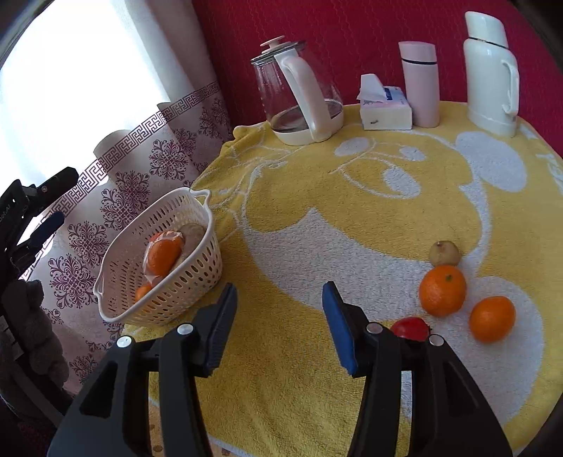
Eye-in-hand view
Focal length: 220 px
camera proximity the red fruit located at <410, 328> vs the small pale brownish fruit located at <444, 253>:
The red fruit.
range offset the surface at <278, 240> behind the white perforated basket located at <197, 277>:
2in.
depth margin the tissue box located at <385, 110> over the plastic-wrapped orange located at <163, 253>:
4in.
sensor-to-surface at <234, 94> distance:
30in.
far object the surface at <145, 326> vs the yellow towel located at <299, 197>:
The yellow towel located at <299, 197>.
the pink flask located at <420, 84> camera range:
9in.
